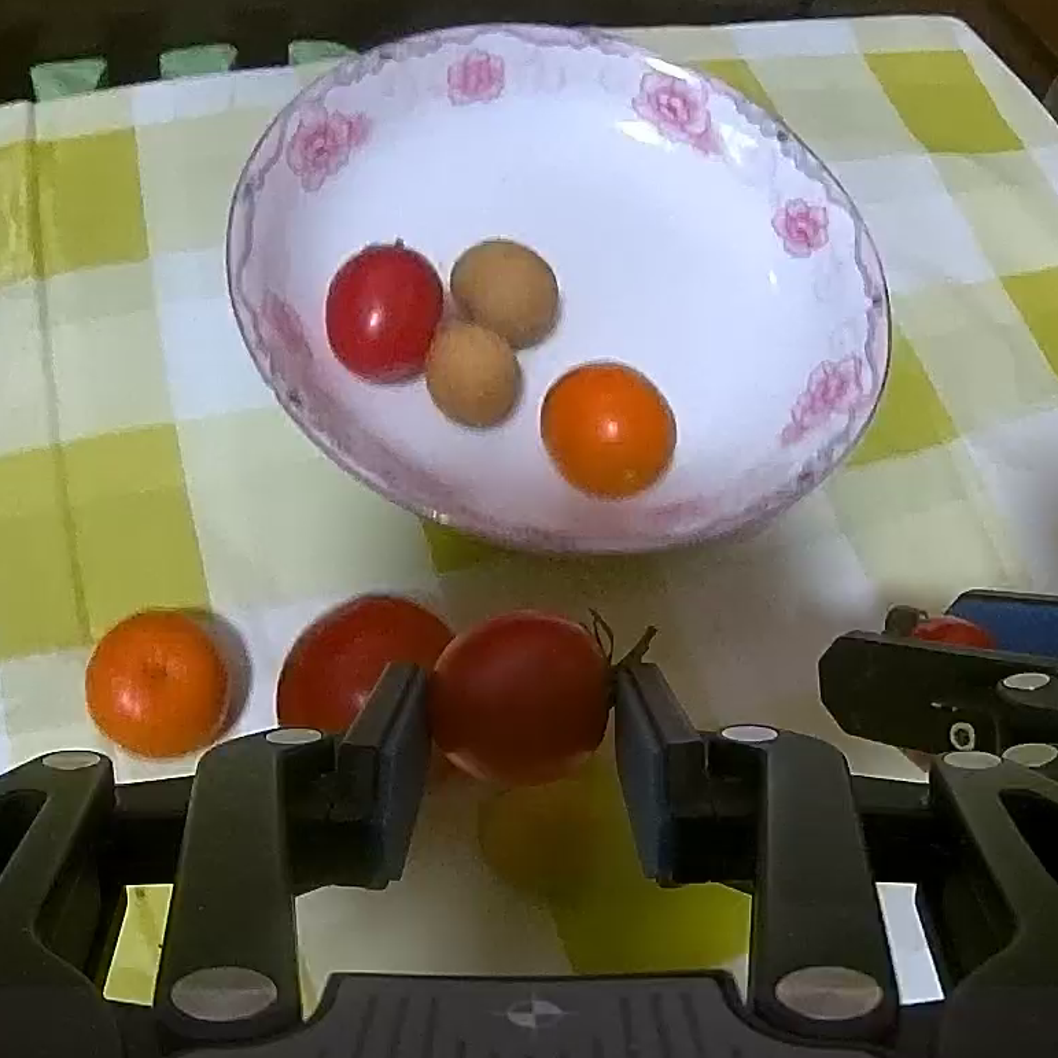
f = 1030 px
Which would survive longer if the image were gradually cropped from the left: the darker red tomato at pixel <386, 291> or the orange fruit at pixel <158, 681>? The darker red tomato
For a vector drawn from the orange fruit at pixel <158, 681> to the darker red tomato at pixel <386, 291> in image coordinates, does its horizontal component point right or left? Right
